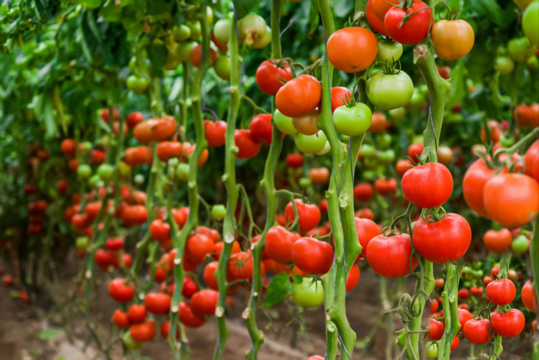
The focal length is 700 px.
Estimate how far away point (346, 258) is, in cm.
104.3
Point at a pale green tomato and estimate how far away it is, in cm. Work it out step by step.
Location: (390, 90)
Edges: (366, 92), (413, 88)
Apparent size = sqrt((413 - 366)^2 + (92 - 88)^2) = 47 px
Real size ≈ 6.6 cm
Depth = focal length * real size / apparent size = 700 * 6.6 / 47 = 98.3 cm
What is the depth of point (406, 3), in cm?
93.8
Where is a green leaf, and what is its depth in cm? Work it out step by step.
Location: (277, 290)
Edges: (265, 308), (288, 274)
Apparent size = sqrt((288 - 265)^2 + (308 - 274)^2) = 41 px
Real size ≈ 7.3 cm
Depth = focal length * real size / apparent size = 700 * 7.3 / 41 = 124.6 cm
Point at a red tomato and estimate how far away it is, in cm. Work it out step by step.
Location: (442, 238)
Edges: (413, 243), (471, 234)
Apparent size = sqrt((471 - 413)^2 + (243 - 234)^2) = 59 px
Real size ≈ 7.7 cm
Depth = focal length * real size / apparent size = 700 * 7.7 / 59 = 91.4 cm
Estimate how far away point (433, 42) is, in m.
0.966
